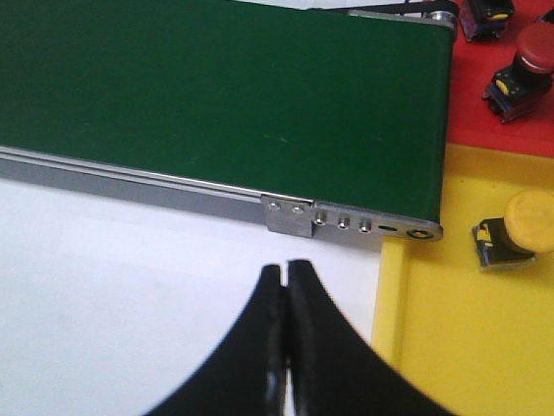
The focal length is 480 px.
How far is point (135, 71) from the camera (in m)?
0.346
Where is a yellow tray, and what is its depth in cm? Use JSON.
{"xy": [492, 342], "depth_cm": 32.6}
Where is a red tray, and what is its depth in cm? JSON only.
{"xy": [542, 133], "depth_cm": 38.6}
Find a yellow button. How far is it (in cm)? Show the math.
Pixel: (537, 219)
Edges: (538, 191), (538, 252)
Size in the image = 252 - 191 = 61 px
Real size ≈ 3.6 cm
Distance from the camera = focal length × real size / size in the image = 480 × 3.6 / 61 = 28.3 cm
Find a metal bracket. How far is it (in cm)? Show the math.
Pixel: (287, 214)
Edges: (264, 213), (311, 218)
Size in the image = √((311 - 264)² + (218 - 213)²) = 47 px
Real size ≈ 3.3 cm
Distance from the camera = focal length × real size / size in the image = 480 × 3.3 / 47 = 33.7 cm
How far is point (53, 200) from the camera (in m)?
0.387
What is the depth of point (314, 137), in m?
0.319
